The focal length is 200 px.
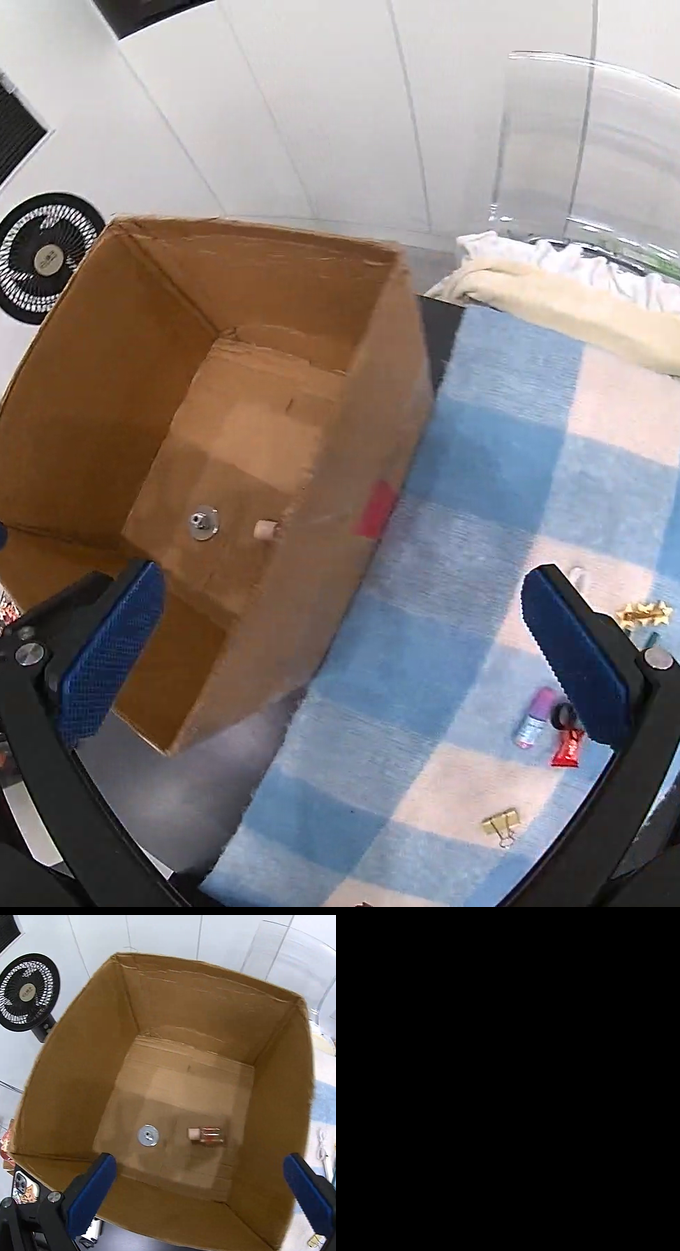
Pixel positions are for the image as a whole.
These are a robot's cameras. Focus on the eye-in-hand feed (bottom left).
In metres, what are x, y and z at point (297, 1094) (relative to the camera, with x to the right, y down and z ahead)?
(0.129, 0.010, 0.170)

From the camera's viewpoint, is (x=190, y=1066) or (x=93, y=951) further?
(x=93, y=951)

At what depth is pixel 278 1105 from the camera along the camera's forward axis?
0.704ft

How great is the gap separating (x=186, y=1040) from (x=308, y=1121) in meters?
0.298

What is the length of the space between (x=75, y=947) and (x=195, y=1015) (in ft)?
4.379

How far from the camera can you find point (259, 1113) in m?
0.278

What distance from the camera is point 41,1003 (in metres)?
0.487

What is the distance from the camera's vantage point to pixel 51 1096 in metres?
0.215

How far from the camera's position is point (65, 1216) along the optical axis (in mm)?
61

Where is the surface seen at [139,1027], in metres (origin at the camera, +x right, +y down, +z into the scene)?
(-0.064, -0.116, 0.409)

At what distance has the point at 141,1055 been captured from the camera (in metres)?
0.408

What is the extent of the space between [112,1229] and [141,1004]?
423 mm

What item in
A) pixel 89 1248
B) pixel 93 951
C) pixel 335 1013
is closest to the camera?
pixel 89 1248

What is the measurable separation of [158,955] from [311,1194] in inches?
11.14

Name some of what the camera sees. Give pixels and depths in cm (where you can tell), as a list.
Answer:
- silver disc [149,1135]: 34.6 cm
- open cardboard box [72,1064]: 24.4 cm
- black fan [25,992]
- pale cap [194,1134]: 32.0 cm
- phone [24,1187]
- white cable [324,1151]

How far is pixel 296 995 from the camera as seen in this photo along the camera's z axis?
19.4 cm

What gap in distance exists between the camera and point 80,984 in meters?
1.327

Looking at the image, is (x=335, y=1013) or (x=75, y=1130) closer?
(x=75, y=1130)
